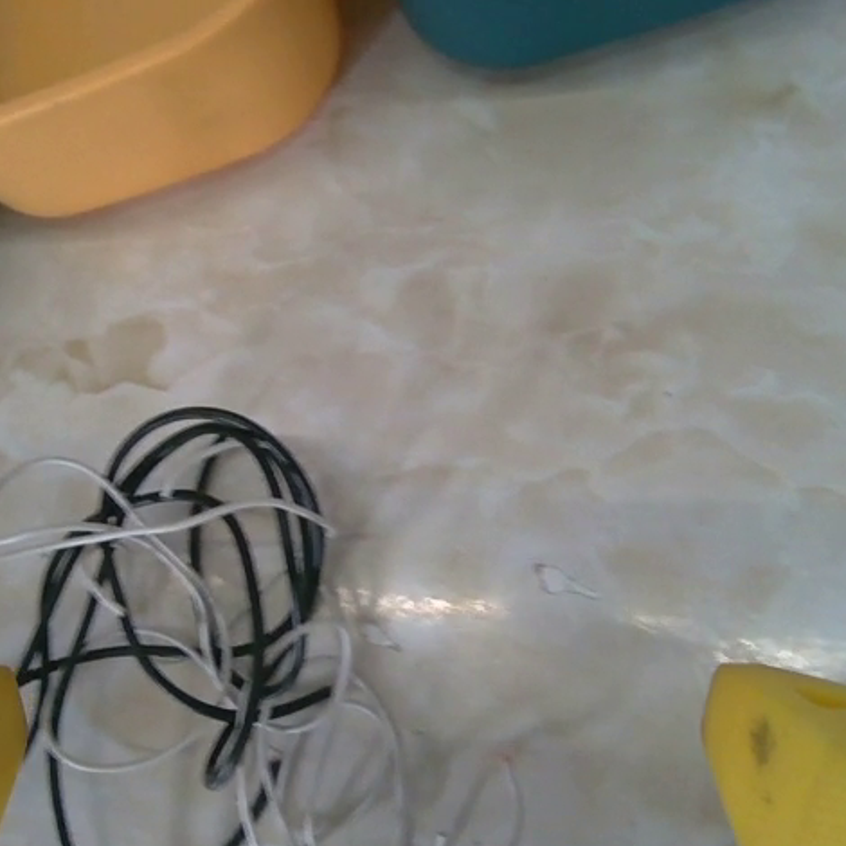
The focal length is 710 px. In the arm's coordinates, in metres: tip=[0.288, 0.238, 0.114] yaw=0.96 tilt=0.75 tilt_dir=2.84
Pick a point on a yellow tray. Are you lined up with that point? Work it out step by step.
Yellow tray: pixel (69, 103)
Going straight down, the gripper lands at: (471, 660)
Error right in the picture ≈ -0.091 m
Error up in the picture ≈ 0.145 m
Picture right, in the arm's axes = (cos(yaw), sin(yaw)) = (cos(0.96), sin(0.96)) = (0.574, 0.819)
Picture up, in the arm's axes = (-sin(yaw), cos(yaw)) = (-0.819, 0.574)
Move = error right × picture right + error up × picture up = -0.091 × (0.574, 0.819) + 0.145 × (-0.819, 0.574) = (-0.171, 0.009) m
Goal = tip + move = (0.288, 0.238) + (-0.171, 0.009) = (0.117, 0.247) m
Distance to move = √((-0.171)² + 0.009²) = 0.171 m
Lined up (within 0.02 m)? 0.171 ≥ 0.02, so no
